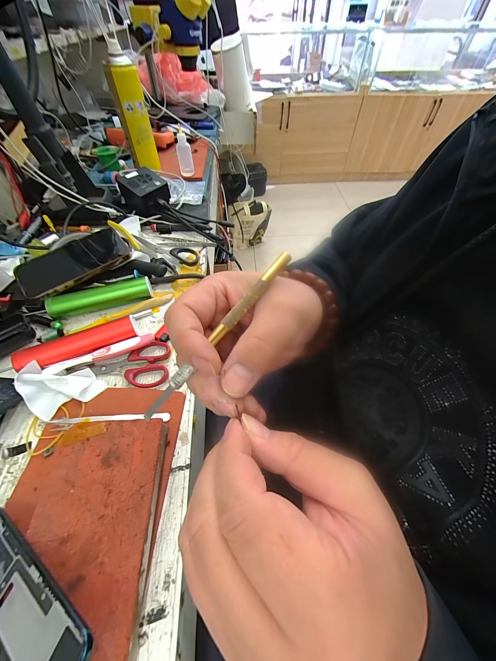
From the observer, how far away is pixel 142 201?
54.2cm

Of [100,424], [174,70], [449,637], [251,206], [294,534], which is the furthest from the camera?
[251,206]

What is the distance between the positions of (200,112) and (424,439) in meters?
1.32

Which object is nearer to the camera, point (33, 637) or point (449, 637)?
point (449, 637)

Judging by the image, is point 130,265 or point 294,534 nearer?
point 294,534

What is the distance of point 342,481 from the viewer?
11.9cm

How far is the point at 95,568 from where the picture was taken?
0.20 meters

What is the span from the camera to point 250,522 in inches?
3.56

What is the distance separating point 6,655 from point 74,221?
2.027 feet

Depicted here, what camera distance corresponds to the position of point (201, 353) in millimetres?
133

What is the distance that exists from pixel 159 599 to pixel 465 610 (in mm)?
212

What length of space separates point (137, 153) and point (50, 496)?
0.73 m

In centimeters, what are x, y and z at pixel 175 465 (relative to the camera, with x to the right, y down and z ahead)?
(-7.6, 14.1, 26.6)

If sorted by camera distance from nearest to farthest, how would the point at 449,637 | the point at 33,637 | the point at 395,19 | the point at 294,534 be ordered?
the point at 294,534 → the point at 449,637 → the point at 33,637 → the point at 395,19

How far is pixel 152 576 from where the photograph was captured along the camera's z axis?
0.21 m

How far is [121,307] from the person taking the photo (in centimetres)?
40.1

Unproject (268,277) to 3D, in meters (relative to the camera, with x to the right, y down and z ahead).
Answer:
(0.014, -0.035, 0.169)

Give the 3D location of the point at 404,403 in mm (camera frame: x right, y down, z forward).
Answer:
(121, 56, 195)

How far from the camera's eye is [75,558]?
19.9cm

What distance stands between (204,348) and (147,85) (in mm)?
1365

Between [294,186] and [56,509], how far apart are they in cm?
280.2

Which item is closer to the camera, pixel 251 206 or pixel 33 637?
pixel 33 637

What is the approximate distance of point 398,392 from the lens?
0.664ft
